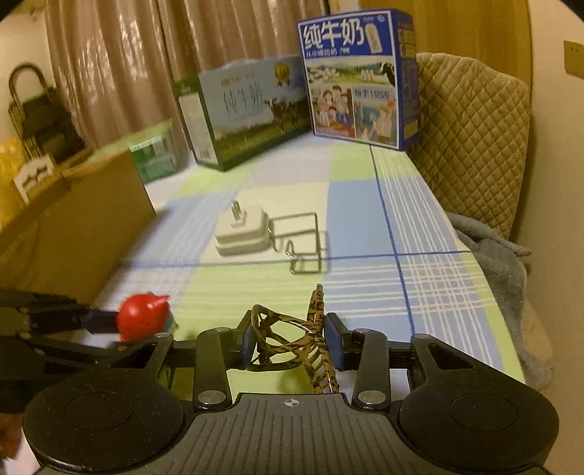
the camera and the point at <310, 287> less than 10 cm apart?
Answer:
nope
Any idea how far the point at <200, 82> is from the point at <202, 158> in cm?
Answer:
18
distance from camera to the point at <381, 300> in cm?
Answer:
23
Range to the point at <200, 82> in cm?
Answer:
39
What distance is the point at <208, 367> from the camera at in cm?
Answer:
7
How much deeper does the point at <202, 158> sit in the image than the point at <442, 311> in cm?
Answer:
33
